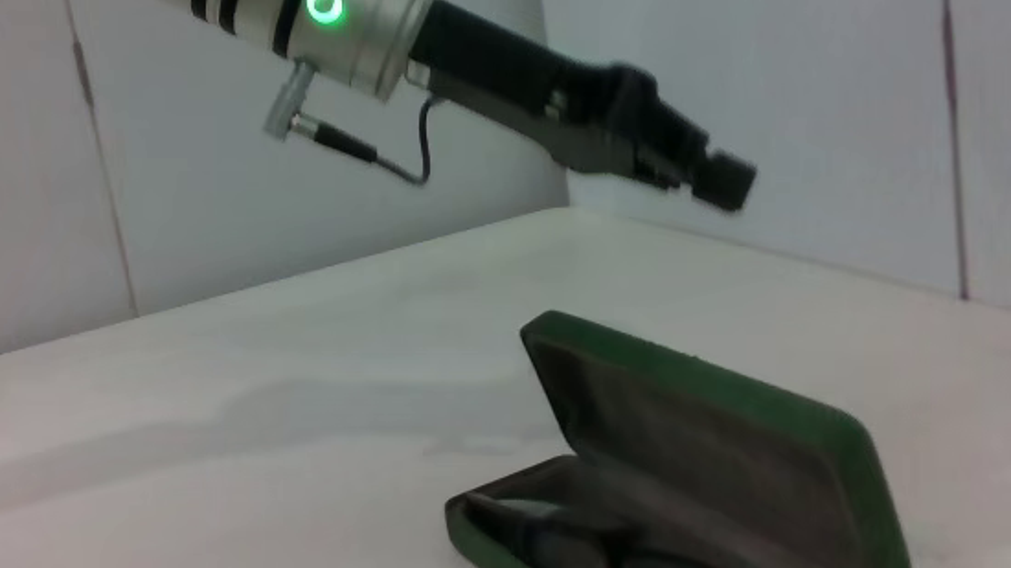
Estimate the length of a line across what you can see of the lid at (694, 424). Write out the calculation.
True size ≈ 15.5 cm
Endpoints: (522, 330), (904, 540)
Size in pixels = √((904 - 522)² + (540 - 330)²) = 436 px
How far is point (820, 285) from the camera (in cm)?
66.4
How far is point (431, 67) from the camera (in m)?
0.405
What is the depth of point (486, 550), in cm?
41.7
